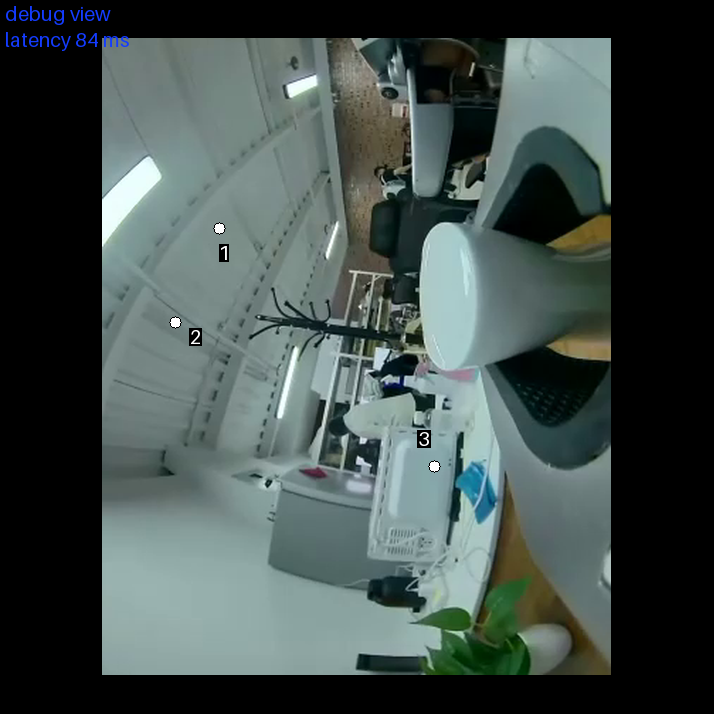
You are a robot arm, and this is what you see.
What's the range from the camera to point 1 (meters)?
around 1.69 m

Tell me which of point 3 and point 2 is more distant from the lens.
point 2

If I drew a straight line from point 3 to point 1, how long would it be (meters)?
around 2.51 m

